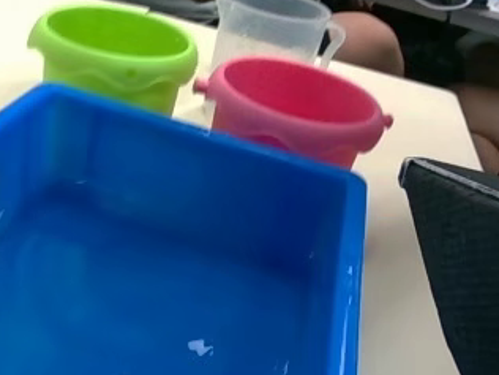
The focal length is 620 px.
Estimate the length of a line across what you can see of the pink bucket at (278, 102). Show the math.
True size ≈ 12.2 cm
Edges: (196, 79), (382, 132)
Apparent size = √((382 − 196)² + (132 − 79)²) = 193 px
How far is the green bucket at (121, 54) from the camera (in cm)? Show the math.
True size ≈ 11.1 cm
Edges: (33, 29), (191, 74)
Apparent size = √((191 − 33)² + (74 − 29)²) = 164 px
Distance = focal length × true size ÷ apparent size = 620 × 11.1 ÷ 164 = 42.0 cm
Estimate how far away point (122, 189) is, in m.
0.367
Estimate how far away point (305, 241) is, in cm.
34.0
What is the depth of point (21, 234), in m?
0.352
